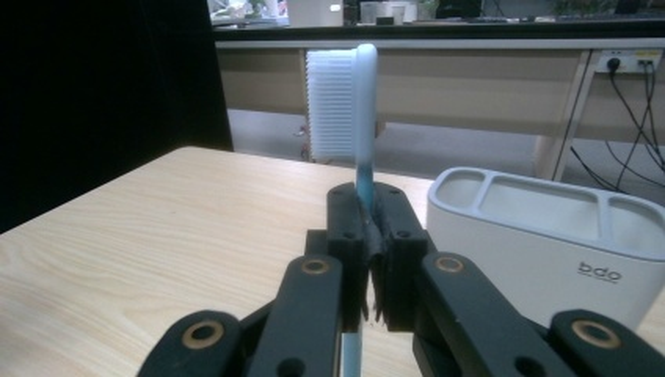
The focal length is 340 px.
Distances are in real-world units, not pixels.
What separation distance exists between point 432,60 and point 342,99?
4.999 feet

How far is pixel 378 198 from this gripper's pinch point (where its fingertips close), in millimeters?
14

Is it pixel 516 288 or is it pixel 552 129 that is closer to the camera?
pixel 516 288

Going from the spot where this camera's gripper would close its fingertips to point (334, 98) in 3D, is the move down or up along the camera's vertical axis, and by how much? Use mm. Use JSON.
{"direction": "up", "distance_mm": 31}

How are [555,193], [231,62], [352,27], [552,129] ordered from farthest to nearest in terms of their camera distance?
1. [231,62]
2. [552,129]
3. [352,27]
4. [555,193]

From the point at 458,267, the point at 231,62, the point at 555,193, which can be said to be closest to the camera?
the point at 458,267

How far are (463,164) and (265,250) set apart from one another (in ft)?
5.791

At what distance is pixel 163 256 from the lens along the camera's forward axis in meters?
0.392

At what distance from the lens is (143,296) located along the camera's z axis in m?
0.340

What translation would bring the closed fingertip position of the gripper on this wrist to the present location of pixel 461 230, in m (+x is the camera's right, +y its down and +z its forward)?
(0.085, 0.024, 0.133)

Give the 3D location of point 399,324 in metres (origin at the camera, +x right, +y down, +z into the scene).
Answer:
(0.016, 0.032, 0.080)

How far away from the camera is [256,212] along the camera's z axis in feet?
1.512

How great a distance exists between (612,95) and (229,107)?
1812 mm

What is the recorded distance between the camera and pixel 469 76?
1.432m

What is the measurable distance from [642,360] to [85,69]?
4.883 feet

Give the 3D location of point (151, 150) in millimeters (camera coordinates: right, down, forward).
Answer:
(-769, -162, 1445)

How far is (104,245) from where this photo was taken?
0.416 meters

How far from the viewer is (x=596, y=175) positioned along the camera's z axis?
5.442 ft

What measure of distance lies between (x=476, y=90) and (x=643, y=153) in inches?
40.81

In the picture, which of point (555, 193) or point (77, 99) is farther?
point (77, 99)

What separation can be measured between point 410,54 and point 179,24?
946mm

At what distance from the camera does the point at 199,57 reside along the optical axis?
1.345 m

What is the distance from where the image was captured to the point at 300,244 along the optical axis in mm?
398

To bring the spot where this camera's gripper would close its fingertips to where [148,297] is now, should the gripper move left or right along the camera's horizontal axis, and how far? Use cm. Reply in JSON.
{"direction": "left", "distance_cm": 19.2}

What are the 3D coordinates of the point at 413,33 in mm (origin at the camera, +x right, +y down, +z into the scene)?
(246, -467, 1029)

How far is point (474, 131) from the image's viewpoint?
92.24 inches

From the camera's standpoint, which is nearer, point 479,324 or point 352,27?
point 479,324
